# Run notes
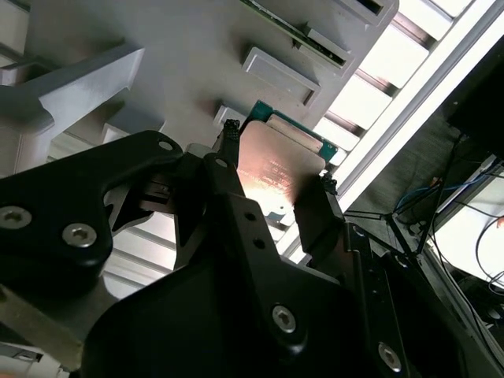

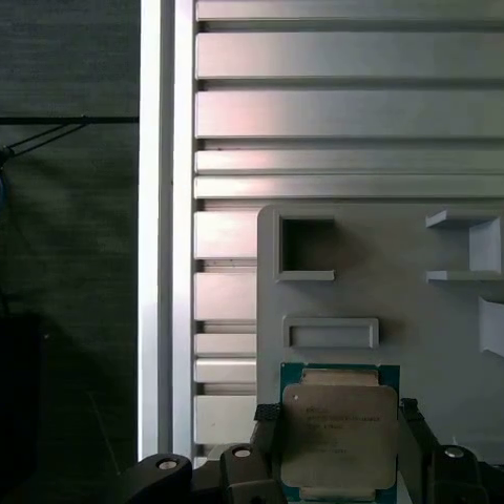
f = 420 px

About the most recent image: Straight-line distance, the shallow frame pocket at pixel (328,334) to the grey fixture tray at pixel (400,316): 2 in.
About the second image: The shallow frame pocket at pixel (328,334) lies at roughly 10 in from the camera.
